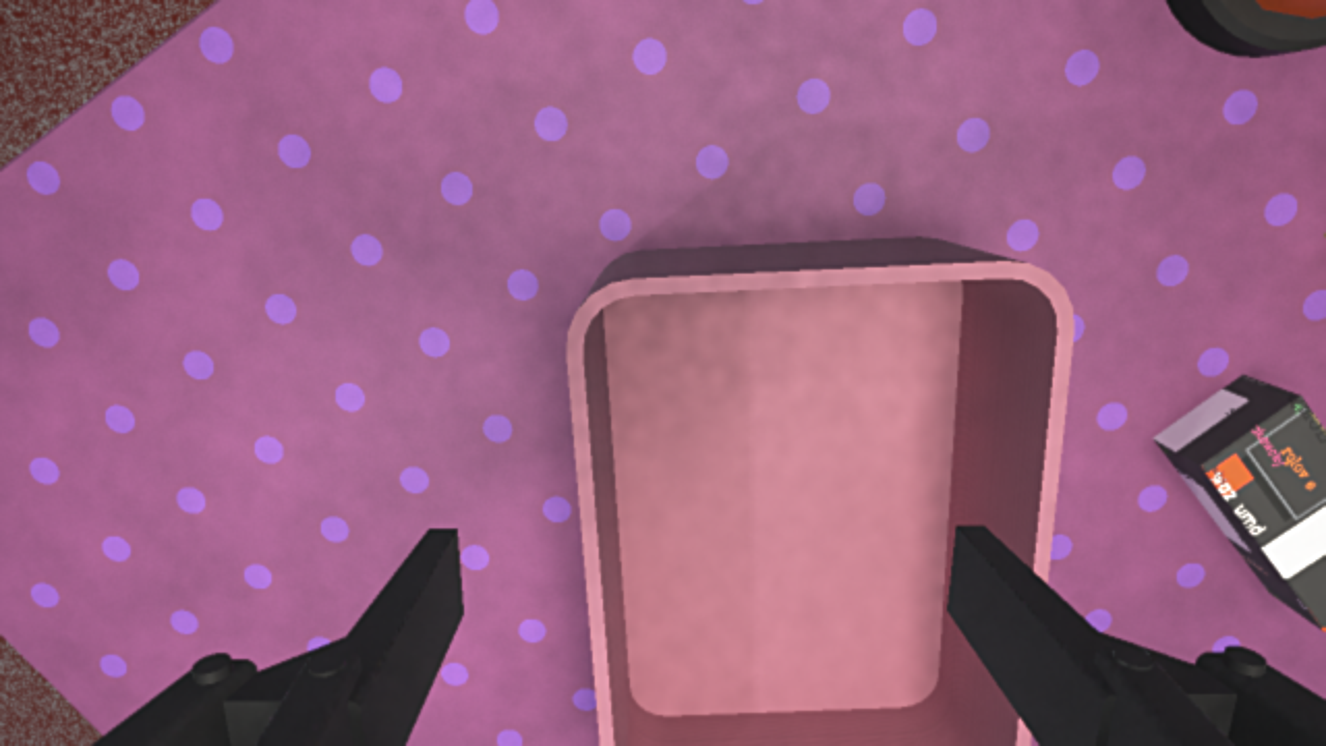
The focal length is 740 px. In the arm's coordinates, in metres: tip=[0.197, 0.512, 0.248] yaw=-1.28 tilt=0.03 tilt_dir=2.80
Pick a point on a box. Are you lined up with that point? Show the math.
Box: pixel (1260, 483)
Spot straight below the gripper: (685, 354)
Gap right in the picture ≈ 0.229 m
Gap up in the picture ≈ -0.045 m
Picture right, in the arm's axes = (cos(yaw), sin(yaw)) = (cos(-1.28), sin(-1.28)) = (0.287, -0.958)
Picture up, in the arm's axes = (-sin(yaw), cos(yaw)) = (0.958, 0.287)
Move = gap right × picture right + gap up × picture up = 0.229 × (0.287, -0.958) + (-0.045) × (0.958, 0.287) = (0.023, -0.232) m
Goal = tip + move = (0.197, 0.512) + (0.023, -0.232) = (0.220, 0.280) m
Length of the move = √(0.023² + (-0.232)²) = 0.233 m
Lined up (within 0.02 m)? 0.233 ≥ 0.02, so no
